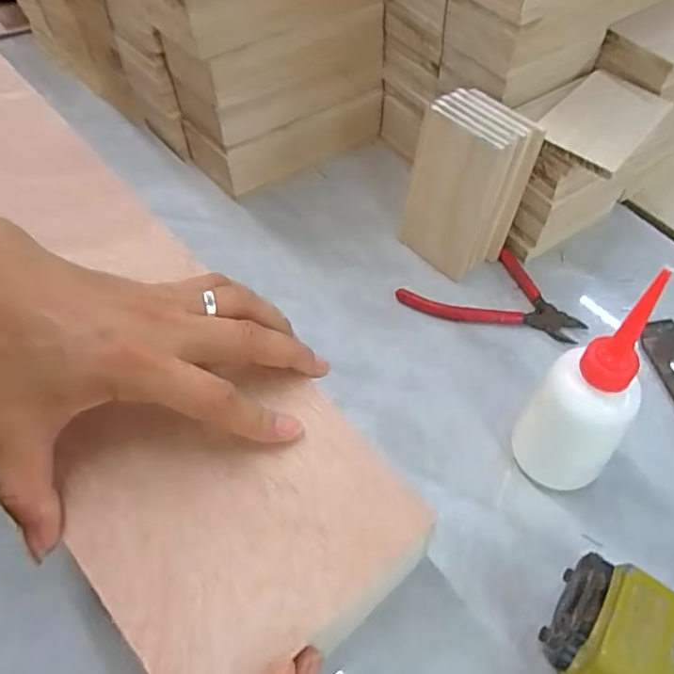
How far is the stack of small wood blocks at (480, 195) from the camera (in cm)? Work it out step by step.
Opposite edges: (495, 100), (431, 265)
True span ~ 14.7 cm
Span in the image = sqrt((495 - 431)**2 + (265 - 100)**2) = 177 px
Focal length ~ 570 px
Distance from the camera = focal length * true span / span in the image = 570 * 14.7 / 177 = 47.3 cm
